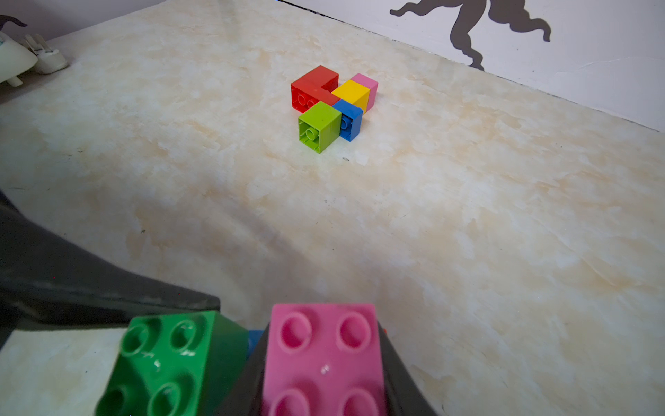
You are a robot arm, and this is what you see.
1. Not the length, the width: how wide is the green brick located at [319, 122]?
Somewhere near 5.2 cm.
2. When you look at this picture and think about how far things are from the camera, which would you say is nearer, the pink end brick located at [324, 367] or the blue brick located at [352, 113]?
It looks like the pink end brick is nearer.
